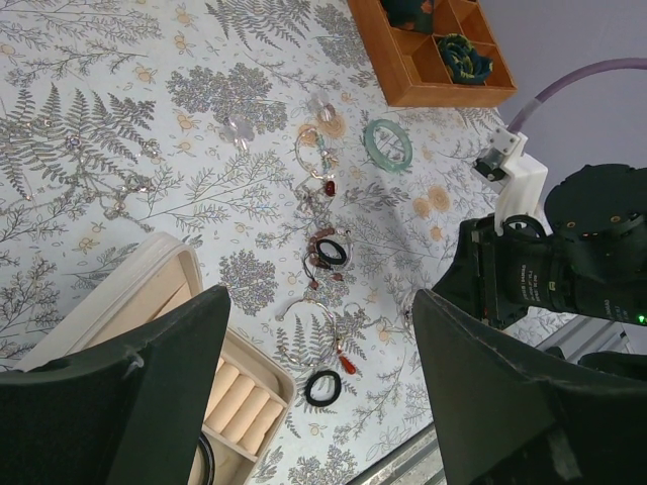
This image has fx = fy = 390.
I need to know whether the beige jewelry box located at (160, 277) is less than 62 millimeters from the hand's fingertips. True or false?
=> false
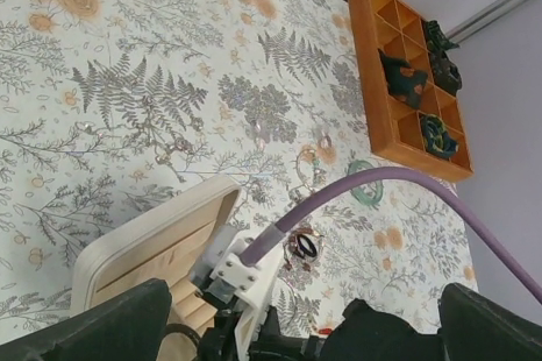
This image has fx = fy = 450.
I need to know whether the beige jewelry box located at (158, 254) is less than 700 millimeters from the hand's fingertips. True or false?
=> true
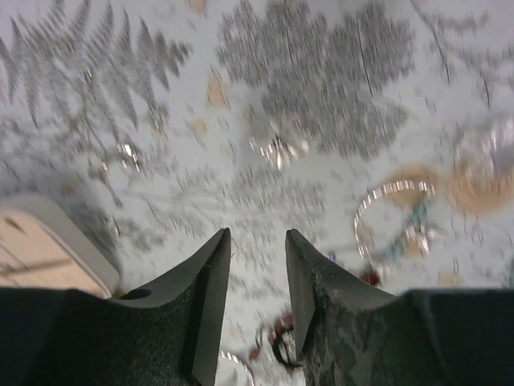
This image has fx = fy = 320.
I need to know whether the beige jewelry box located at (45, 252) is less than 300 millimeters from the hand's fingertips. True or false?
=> true
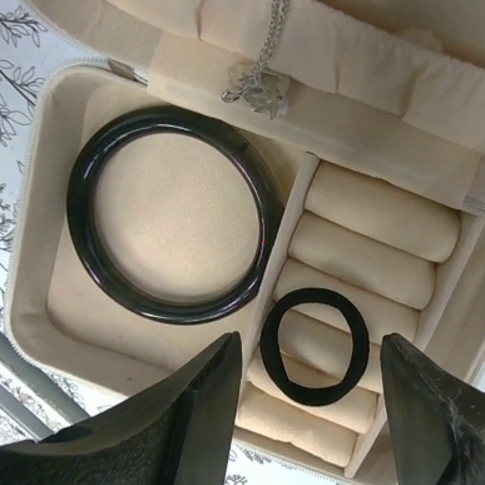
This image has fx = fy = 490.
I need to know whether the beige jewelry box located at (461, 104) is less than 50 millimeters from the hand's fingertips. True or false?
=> false
